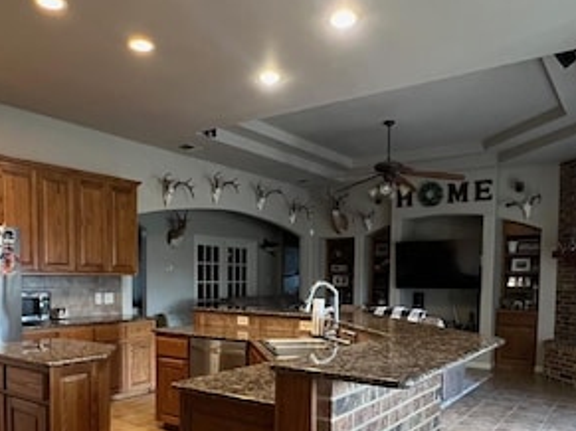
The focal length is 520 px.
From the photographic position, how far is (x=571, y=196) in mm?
7177

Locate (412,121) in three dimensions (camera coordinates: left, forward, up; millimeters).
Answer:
(-1422, 6269, 1004)

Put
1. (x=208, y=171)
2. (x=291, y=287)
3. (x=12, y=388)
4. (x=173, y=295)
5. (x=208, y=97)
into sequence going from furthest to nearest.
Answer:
(x=291, y=287)
(x=173, y=295)
(x=208, y=171)
(x=208, y=97)
(x=12, y=388)

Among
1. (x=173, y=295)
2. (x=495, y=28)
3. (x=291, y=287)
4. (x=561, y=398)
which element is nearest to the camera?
(x=495, y=28)

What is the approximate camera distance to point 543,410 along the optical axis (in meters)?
5.05

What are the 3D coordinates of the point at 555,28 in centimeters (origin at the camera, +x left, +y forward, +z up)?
(-162, 345, 109)

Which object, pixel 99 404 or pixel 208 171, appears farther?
pixel 208 171

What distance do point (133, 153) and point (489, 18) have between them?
403cm

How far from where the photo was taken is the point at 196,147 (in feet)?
20.7

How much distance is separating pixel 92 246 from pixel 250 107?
82.2 inches

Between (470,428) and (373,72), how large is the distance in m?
3.13

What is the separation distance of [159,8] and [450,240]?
259 inches

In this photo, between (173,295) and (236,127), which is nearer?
(236,127)

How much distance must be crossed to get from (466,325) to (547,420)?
3804 mm

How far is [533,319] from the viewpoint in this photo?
291 inches

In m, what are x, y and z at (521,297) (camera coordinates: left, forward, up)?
(-3.46, 7.70, -1.28)

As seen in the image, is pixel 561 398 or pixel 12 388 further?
pixel 561 398

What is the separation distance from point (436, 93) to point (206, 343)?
3250 mm

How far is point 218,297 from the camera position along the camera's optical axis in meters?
9.24

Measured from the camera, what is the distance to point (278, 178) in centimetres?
835

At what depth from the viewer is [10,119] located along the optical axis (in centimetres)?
487

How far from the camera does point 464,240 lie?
8394 mm

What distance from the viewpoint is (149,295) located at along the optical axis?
312 inches
